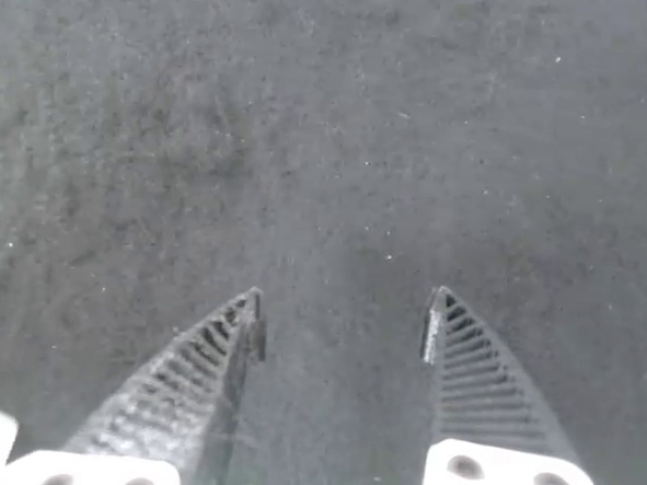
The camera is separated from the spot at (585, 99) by 16.1 cm.
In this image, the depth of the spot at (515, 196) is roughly 15.9 cm.
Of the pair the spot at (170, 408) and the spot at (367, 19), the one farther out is the spot at (367, 19).
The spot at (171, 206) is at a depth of 16.8 cm.
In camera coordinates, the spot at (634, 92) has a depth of 16.0 cm.
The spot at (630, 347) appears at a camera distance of 15.1 cm.
